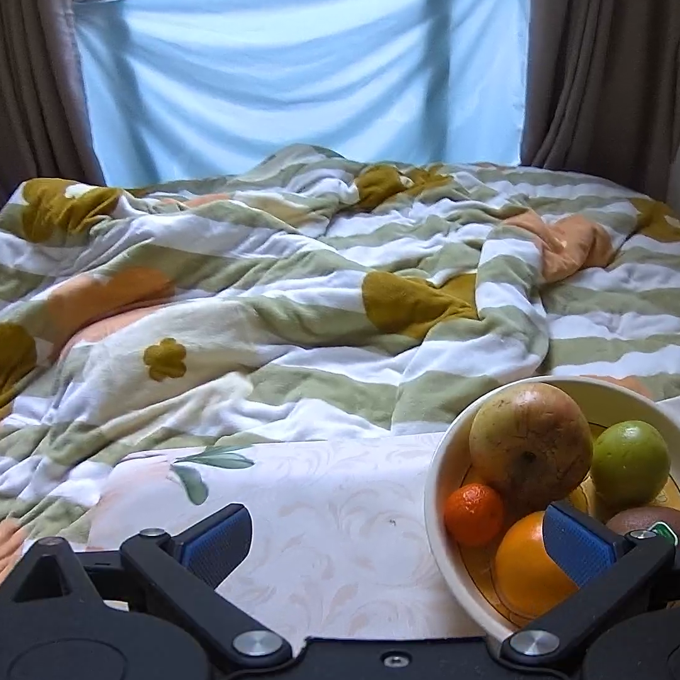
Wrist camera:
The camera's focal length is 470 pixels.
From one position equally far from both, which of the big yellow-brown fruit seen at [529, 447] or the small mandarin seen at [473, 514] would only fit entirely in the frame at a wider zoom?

The big yellow-brown fruit

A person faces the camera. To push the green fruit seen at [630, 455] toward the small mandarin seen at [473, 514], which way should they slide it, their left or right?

Right

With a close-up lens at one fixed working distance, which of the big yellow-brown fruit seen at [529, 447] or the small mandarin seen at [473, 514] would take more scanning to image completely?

The big yellow-brown fruit

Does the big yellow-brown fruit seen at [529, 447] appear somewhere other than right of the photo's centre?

No

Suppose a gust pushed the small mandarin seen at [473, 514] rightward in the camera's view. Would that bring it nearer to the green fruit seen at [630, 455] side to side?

Yes

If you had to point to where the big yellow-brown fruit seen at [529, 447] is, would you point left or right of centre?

Right

